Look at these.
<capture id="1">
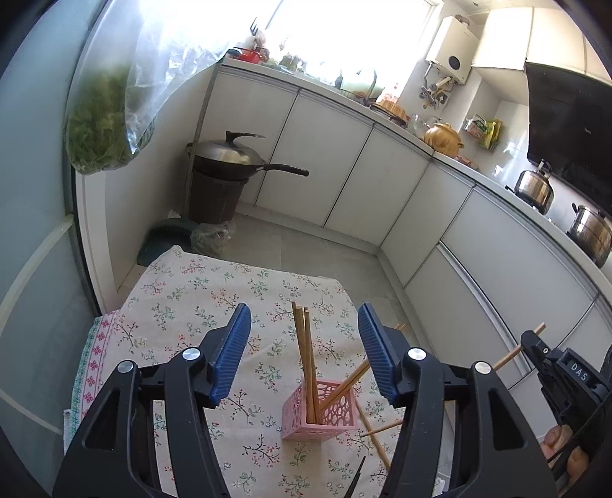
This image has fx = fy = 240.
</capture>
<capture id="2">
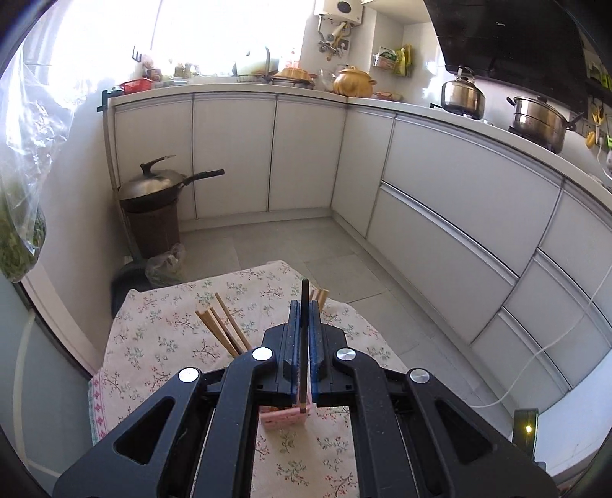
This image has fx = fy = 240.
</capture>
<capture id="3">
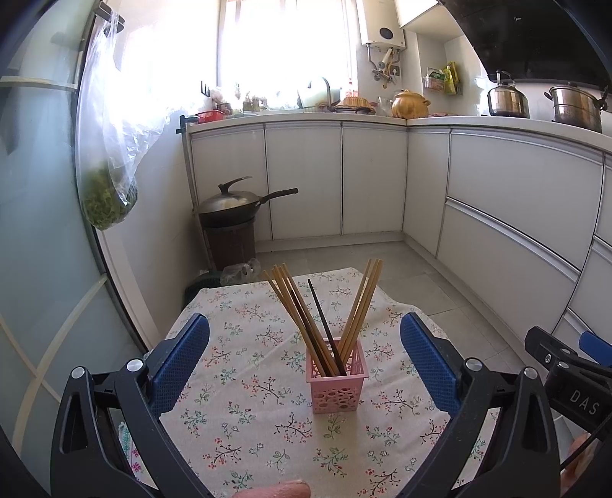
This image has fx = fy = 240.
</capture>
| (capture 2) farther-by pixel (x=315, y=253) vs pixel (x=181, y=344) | 79.4 cm |
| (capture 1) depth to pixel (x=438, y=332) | 84.0 cm |
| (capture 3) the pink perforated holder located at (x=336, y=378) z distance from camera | 25.4 cm |
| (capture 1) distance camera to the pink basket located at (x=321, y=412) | 27.7 cm |
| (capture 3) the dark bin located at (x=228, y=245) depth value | 102.5 cm |
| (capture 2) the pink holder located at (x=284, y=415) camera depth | 25.4 cm |
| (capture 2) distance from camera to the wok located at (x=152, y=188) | 71.5 cm |
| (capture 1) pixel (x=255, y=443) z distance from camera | 25.0 cm |
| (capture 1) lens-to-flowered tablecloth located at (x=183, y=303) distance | 39.5 cm |
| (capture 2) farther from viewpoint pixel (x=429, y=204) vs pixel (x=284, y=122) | Pixel (x=284, y=122) |
